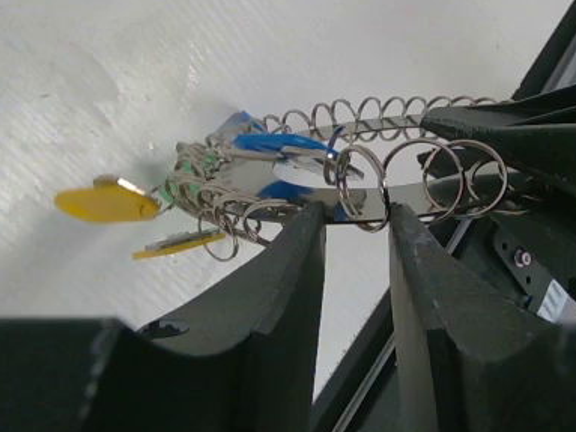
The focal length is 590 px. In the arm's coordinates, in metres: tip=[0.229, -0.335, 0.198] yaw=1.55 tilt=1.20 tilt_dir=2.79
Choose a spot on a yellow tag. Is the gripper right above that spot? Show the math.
Yellow tag: at (112, 200)
Going straight down, the gripper lands at: (328, 216)
Gap right in the image ~ -0.005 m
Gap up in the image ~ 0.017 m
Image right, in the arm's axes = (cos(yaw), sin(yaw)) = (cos(1.55), sin(1.55)) = (0.021, 1.000)
Image up, in the arm's axes = (-sin(yaw), cos(yaw)) = (-1.000, 0.021)
Move = gap right * image right + gap up * image up = -0.005 * (0.021, 1.000) + 0.017 * (-1.000, 0.021) = (-0.017, -0.005) m
Target = tip + move = (0.229, -0.335) + (-0.017, -0.005) = (0.212, -0.340) m
Distance to move = sqrt((-0.017)**2 + (-0.005)**2) = 0.018 m
Lined up (within 0.02 m)? 0.018 < 0.02, so yes
